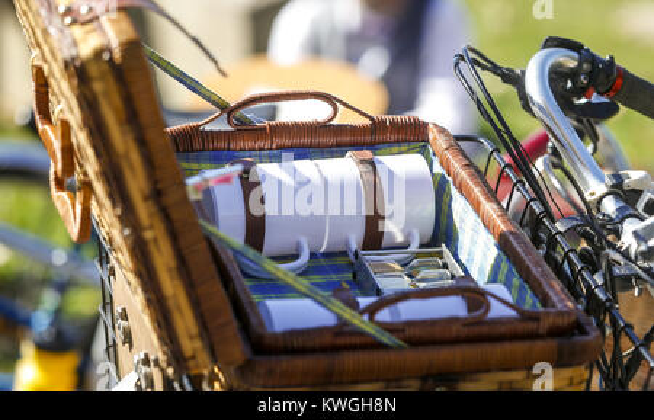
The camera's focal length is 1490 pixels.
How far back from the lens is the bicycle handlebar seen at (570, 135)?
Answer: The camera is 134.3 cm from the bicycle handlebar seen at (570, 135).
